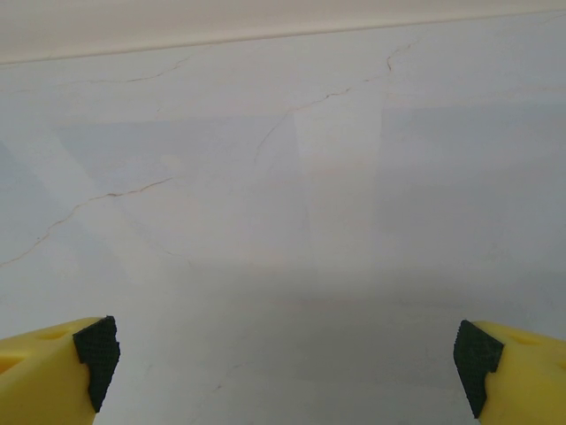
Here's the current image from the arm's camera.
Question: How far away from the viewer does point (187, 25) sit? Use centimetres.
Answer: 41.0 centimeters.

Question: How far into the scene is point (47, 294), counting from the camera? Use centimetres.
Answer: 20.5 centimeters.

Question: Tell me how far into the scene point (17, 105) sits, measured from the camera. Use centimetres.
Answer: 36.8 centimeters.

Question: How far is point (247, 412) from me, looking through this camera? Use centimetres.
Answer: 15.0 centimeters.

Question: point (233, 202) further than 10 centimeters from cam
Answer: Yes.

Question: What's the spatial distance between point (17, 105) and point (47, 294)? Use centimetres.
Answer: 27.1 centimeters.

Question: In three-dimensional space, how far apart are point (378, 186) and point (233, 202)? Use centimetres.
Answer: 9.4 centimeters.

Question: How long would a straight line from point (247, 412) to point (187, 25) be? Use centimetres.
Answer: 41.5 centimeters.

